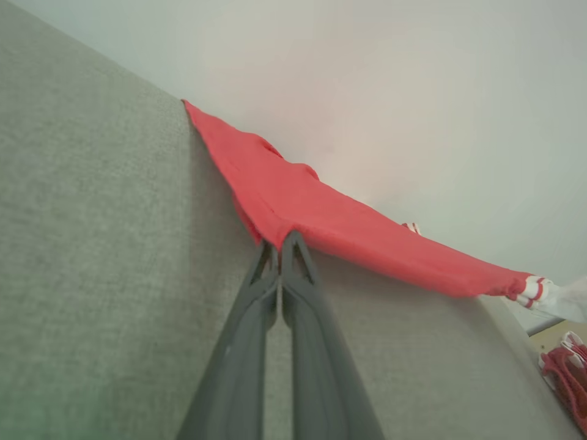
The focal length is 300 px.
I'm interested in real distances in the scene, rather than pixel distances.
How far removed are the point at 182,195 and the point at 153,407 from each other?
87 mm

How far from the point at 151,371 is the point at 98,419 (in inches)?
0.65

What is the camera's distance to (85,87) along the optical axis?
135 mm

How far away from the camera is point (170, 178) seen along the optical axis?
13.6 centimetres

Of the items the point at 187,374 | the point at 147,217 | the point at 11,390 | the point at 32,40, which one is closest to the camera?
the point at 11,390

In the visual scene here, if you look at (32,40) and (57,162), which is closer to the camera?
(57,162)

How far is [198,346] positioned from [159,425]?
0.080 feet

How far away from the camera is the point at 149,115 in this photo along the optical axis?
0.517ft

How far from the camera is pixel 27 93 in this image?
0.353 ft

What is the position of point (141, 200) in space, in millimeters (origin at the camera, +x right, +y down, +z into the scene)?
(-60, -8, 114)

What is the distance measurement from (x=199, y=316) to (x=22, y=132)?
8.9 cm

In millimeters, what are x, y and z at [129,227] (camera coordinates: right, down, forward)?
(-58, 2, 102)

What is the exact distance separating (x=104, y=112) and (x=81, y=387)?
0.390 ft

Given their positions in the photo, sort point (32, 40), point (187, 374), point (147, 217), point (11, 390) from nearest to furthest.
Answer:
point (11, 390) → point (187, 374) → point (147, 217) → point (32, 40)

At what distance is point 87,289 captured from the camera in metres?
0.079

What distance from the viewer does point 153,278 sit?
96 millimetres

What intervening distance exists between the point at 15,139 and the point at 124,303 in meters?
0.069

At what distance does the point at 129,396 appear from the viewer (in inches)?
2.79

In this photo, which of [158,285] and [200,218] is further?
[200,218]

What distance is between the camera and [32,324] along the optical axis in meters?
0.066

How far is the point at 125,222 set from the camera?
102mm

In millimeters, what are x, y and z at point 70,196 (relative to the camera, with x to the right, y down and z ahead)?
(-74, -8, 93)

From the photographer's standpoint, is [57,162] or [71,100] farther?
[71,100]
